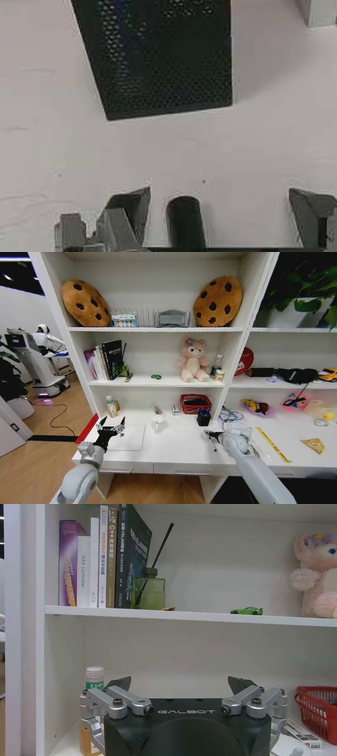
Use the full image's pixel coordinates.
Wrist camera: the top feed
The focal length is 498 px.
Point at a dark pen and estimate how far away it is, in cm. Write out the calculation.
Location: (184, 222)
Endpoints: (168, 227), (201, 222)
Size in pixels = √((201 − 168)² + (227 − 222)²) = 33 px
Real size ≈ 1.5 cm
Distance = focal length × real size / size in pixels = 498 × 1.5 / 33 = 22.6 cm
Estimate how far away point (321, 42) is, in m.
0.31
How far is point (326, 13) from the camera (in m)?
0.31
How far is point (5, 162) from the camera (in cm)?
26.5
